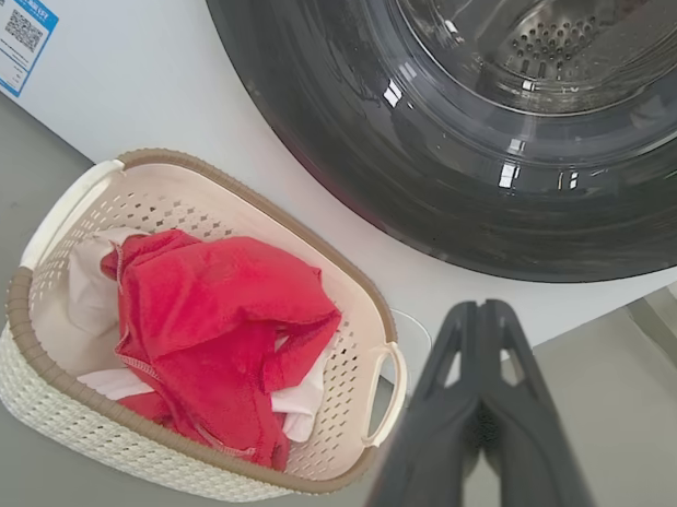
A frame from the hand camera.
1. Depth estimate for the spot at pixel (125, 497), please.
483 millimeters
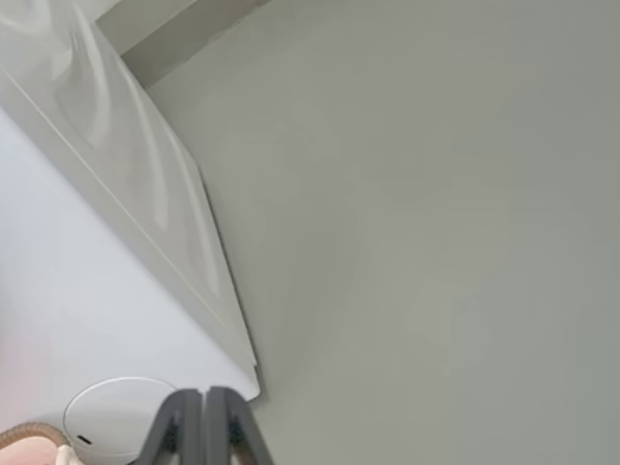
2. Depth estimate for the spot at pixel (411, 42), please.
951 millimeters
